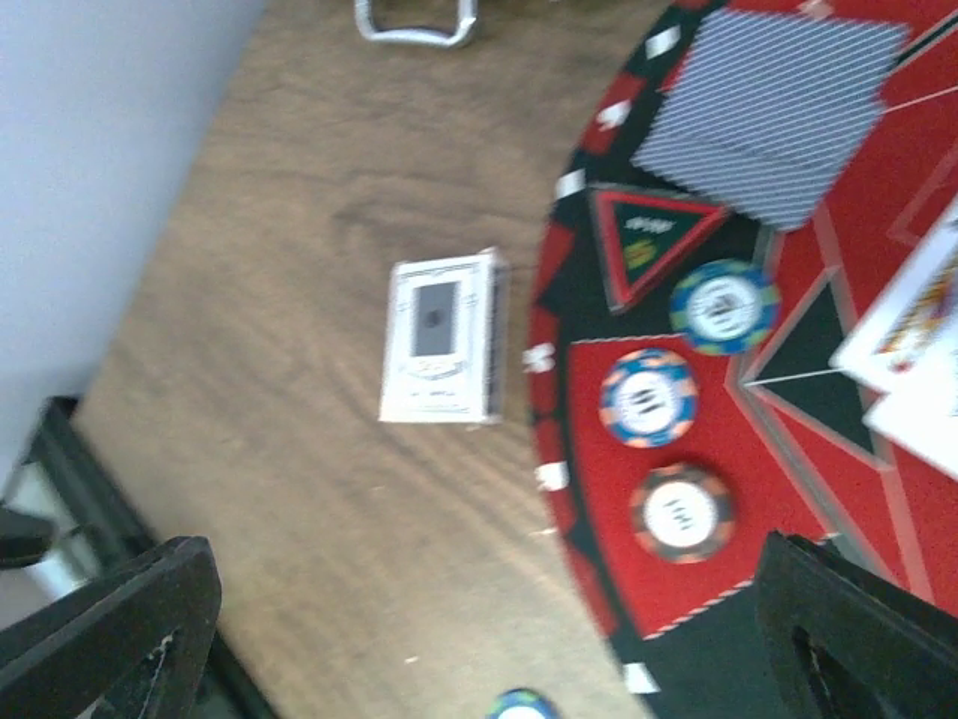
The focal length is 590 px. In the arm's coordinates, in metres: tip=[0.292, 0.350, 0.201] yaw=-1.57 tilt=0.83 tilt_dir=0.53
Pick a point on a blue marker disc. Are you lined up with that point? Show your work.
Blue marker disc: at (726, 303)
Where the gripper would land if lowered vertically: (689, 534)
Offset right in the image ~ 0.024 m
Offset up in the image ~ 0.094 m
Image right, in the arm's axes = (cos(yaw), sin(yaw)) = (cos(-1.57), sin(-1.57)) = (0.001, -1.000)
Image up, in the arm's axes = (-sin(yaw), cos(yaw)) = (1.000, 0.001)
Move = offset right * image right + offset up * image up = 0.024 * (0.001, -1.000) + 0.094 * (1.000, 0.001) = (0.094, -0.024) m
Target = tip + move = (0.292, 0.350) + (0.094, -0.024) = (0.386, 0.326) m
Length of the move = sqrt(0.094**2 + (-0.024)**2) = 0.097 m
Lined up (within 0.02 m)? 0.097 >= 0.02, so no
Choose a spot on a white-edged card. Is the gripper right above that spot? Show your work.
White-edged card: at (913, 307)
Where the gripper would land if lowered vertically: (689, 534)
Offset right in the image ~ 0.089 m
Offset up in the image ~ 0.085 m
Image right, in the arm's axes = (cos(yaw), sin(yaw)) = (cos(-1.57), sin(-1.57)) = (0.001, -1.000)
Image up, in the arm's axes = (-sin(yaw), cos(yaw)) = (1.000, 0.001)
Move = offset right * image right + offset up * image up = 0.089 * (0.001, -1.000) + 0.085 * (1.000, 0.001) = (0.085, -0.089) m
Target = tip + move = (0.292, 0.350) + (0.085, -0.089) = (0.377, 0.261) m
Length of the move = sqrt(0.085**2 + (-0.089)**2) = 0.123 m
Lined up (within 0.02 m)? 0.123 >= 0.02, so no
